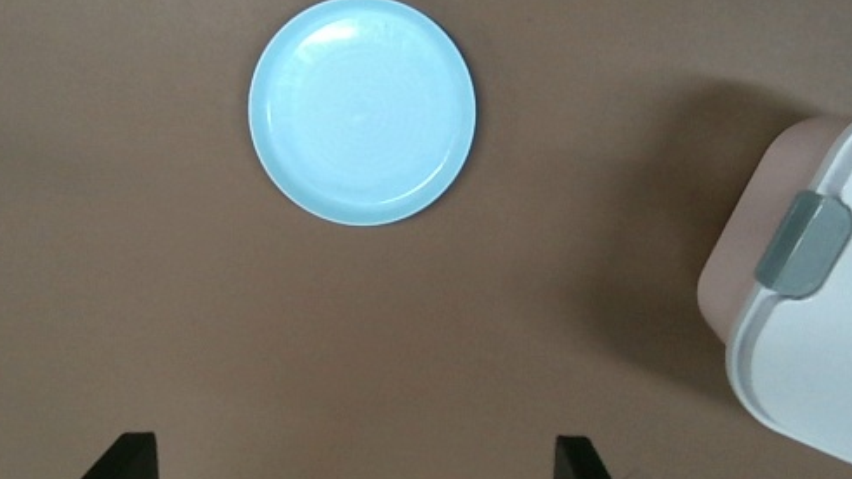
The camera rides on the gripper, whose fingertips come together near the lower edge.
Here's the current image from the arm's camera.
The fingertips would draw even with the light blue plate at (363,106) after a forward move of 406 millimeters.
Seen from the hand camera, aiming at the light blue plate at (363,106) calls for a shift up.
